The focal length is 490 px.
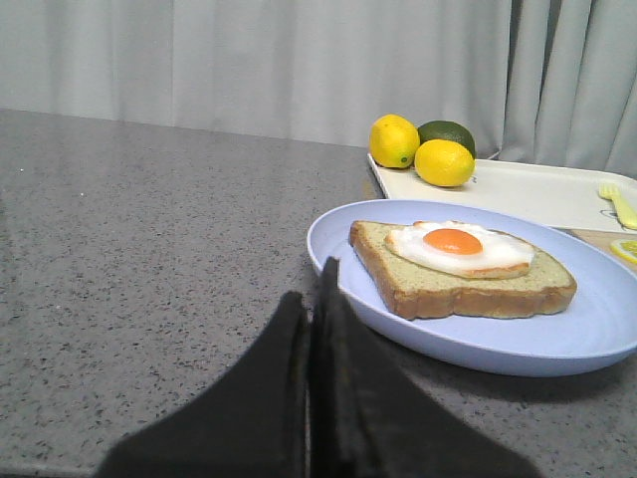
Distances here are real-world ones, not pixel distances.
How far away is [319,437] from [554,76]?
802 millimetres

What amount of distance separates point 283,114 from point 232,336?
54.8cm

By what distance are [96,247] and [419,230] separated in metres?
0.241

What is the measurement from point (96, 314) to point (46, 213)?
17.2 cm

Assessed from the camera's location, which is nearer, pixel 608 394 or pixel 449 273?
pixel 608 394

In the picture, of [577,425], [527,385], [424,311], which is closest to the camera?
[577,425]

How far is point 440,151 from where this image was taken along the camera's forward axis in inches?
22.97

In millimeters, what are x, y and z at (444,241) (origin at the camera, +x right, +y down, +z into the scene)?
(87, 17, 341)

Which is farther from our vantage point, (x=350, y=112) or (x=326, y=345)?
(x=350, y=112)

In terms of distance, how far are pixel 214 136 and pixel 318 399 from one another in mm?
685

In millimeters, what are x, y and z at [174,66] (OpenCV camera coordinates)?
(-218, -227, 739)

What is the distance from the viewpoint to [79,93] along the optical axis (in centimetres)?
75.1

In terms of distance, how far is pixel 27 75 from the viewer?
29.04 inches

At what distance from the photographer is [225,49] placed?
2.400 ft

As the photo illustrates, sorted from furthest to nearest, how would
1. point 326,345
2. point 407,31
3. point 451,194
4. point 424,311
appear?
point 407,31 > point 451,194 > point 424,311 > point 326,345

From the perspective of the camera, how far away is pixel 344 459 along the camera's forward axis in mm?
67

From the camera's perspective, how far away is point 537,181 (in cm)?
67.8

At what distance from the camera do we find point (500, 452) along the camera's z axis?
0.060 metres

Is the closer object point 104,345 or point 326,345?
point 326,345

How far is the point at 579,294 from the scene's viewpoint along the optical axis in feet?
1.160

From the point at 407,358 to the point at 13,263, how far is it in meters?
0.263

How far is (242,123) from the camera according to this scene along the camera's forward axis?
2.548 ft

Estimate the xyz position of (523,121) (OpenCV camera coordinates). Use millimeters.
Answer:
(321, -150, 775)
